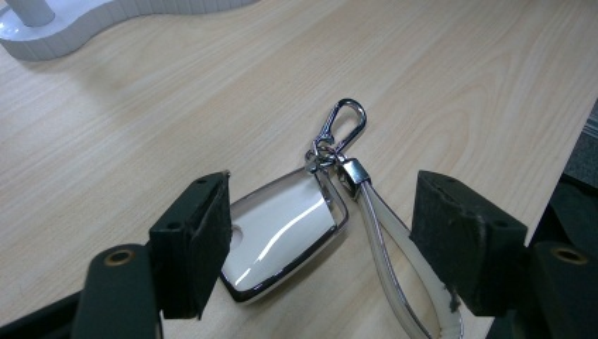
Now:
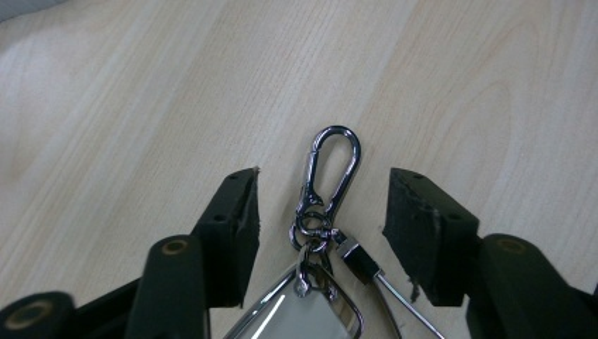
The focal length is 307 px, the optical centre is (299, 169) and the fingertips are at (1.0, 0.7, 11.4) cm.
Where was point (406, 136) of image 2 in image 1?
[398, 124]
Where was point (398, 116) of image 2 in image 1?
[394, 113]
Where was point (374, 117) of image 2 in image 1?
[378, 109]
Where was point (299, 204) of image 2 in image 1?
[318, 135]
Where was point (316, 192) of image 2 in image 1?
[331, 134]
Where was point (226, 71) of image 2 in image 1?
[286, 66]
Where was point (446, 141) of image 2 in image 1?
[424, 133]
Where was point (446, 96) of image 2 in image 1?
[427, 110]
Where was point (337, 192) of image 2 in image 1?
[345, 140]
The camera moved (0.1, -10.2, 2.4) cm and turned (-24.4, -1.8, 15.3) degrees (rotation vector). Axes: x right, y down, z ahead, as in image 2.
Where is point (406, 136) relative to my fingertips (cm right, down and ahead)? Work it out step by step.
Match in image 1: (398, 124)
Lens distortion: small
Corrected for the turn = (398, 124) rotated by (24.4, 1.8, -15.3) degrees = (391, -62)
Shift in y = -62 - 136 = -198 px
Pixels from centre = -62 - 169 = -231 px
Depth = (focal length · move down - pixels from centre · move ahead) / shift = (307 · (-10.2) - (-231) · 2.4) / (-198) = (-3131.4 - (-554.4)) / (-198) = -2577 / (-198) = 13.0 cm
Right of the camera = (x - centre x) · depth / focal length = (406 - 299) · 13.0 / 307 = 4.5 cm
Down from the camera = (y - centre y) · depth / focal length = (136 - 169) · 13.0 / 307 = -1.4 cm
Offset = (right, down, depth) - fingertips = (4.5, -1.4, 13.0) - (1.0, 0.7, 11.4) = (3.5, -2.1, 1.6) cm
If I closed now, would that point be between the fingertips? no
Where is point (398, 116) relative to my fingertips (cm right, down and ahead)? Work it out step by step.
Match in image 1: (394, 113)
Lens distortion: small
Corrected for the turn = (394, 113) rotated by (24.4, 1.8, -15.3) degrees = (384, -77)
Shift in y = -77 - 116 = -193 px
Pixels from centre = -77 - 169 = -246 px
Depth = (focal length · move down - pixels from centre · move ahead) / shift = (307 · (-10.2) - (-246) · 2.4) / (-193) = (-3131.4 - (-590.4)) / (-193) = -2541 / (-193) = 13.2 cm
Right of the camera = (x - centre x) · depth / focal length = (398 - 299) · 13.2 / 307 = 4.3 cm
Down from the camera = (y - centre y) · depth / focal length = (116 - 169) · 13.2 / 307 = -2.3 cm
Offset = (right, down, depth) - fingertips = (4.3, -2.3, 13.2) - (1.0, 0.7, 11.4) = (3.3, -3.0, 1.8) cm
If I closed now, would that point be between the fingertips? no
